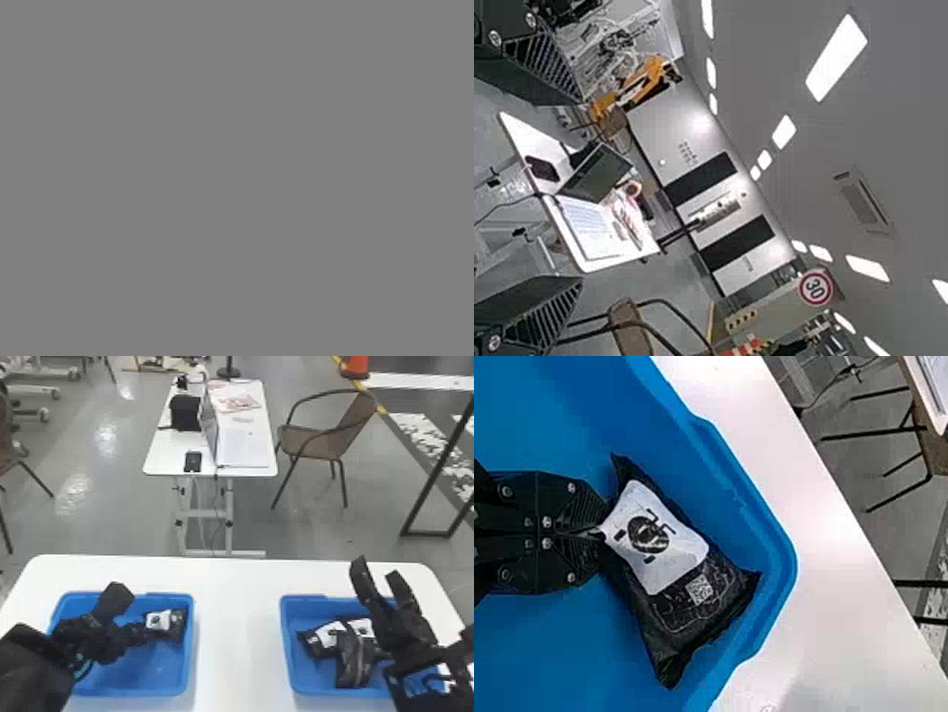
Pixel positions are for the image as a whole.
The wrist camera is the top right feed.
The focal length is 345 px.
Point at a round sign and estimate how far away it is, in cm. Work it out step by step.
Pixel: (815, 288)
Edges: (798, 286), (833, 286)
Apparent size = 833 - 798 = 35 px
Real size ≈ 46.9 cm
Distance from the camera = focal length · real size / apparent size = 345 · 46.9 / 35 = 462.3 cm
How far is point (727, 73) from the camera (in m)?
6.65
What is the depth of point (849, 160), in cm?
389.6
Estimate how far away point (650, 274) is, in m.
4.60
